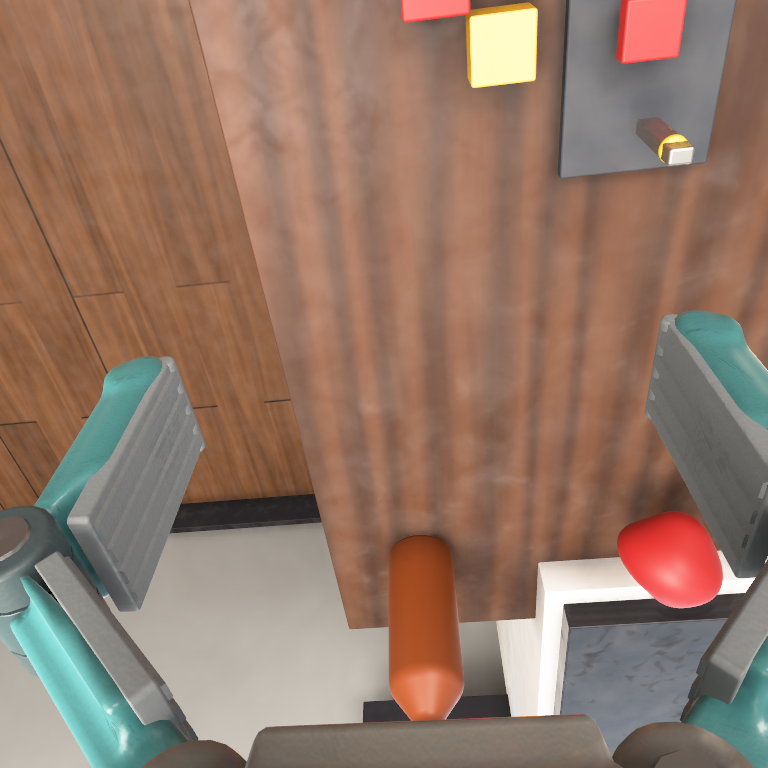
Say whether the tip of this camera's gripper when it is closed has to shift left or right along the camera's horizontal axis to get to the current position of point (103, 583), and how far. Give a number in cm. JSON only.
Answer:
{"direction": "left", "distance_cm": 5.3}

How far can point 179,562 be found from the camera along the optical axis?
6.088 feet

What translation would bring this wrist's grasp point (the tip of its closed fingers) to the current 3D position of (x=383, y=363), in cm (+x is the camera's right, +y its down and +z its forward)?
(-0.7, -1.7, 42.5)

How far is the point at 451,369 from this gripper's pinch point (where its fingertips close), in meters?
0.431

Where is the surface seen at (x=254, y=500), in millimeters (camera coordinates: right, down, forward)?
(-398, 358, 1990)

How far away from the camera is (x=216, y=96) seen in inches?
16.94

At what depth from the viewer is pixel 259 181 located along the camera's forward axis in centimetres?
46.5

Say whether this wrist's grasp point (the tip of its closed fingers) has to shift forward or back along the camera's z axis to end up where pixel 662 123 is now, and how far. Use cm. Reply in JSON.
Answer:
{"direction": "forward", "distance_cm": 25.0}

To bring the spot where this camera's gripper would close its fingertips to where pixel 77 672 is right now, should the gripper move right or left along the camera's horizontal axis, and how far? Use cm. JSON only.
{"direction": "left", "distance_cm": 4.5}

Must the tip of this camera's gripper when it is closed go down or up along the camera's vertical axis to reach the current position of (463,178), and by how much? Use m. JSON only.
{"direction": "up", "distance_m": 0.146}

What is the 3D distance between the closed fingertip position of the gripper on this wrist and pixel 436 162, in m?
0.357

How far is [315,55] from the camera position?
0.415m

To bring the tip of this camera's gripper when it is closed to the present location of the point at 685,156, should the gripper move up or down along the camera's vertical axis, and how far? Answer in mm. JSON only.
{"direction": "up", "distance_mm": 124}

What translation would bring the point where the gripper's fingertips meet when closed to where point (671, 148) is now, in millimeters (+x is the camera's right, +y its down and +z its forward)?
(150, -128, 216)

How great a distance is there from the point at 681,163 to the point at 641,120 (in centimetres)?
5.6

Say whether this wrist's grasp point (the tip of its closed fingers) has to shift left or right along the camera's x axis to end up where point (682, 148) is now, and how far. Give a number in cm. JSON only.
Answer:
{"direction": "right", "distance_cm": 15.6}

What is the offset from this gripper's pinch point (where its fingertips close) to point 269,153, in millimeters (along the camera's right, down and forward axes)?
(-87, -161, 317)

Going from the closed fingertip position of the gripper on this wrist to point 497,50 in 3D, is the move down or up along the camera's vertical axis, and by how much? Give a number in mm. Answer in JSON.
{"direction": "up", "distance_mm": 200}

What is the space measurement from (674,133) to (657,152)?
0.015 m
